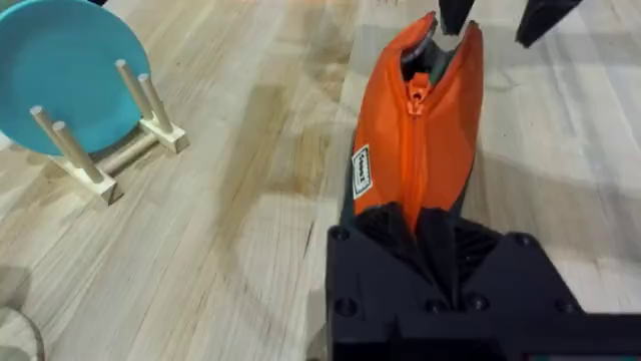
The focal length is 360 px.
Of the bag near [421, 130] and the teal plate near [60, 69], is the latter farther from the camera? Write 1 for yes and 0 for no.
=> 1
Straight-line distance, point [198, 326] to the bag near [421, 130]? (Unit: centimetres)
=> 18.4 centimetres.
What's the depth to point [41, 100]? (Unit: centimetres)
=> 25.3 centimetres.
Say the depth of point [117, 266]. (Unit: centimetres)
=> 25.4 centimetres.
Point [29, 178] and point [137, 17]: which is further from the camera?
=> Point [137, 17].
